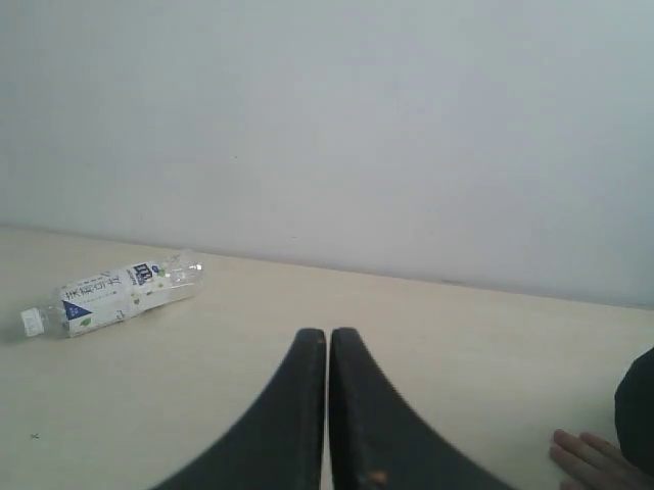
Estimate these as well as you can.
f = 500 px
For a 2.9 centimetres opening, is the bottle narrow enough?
No.

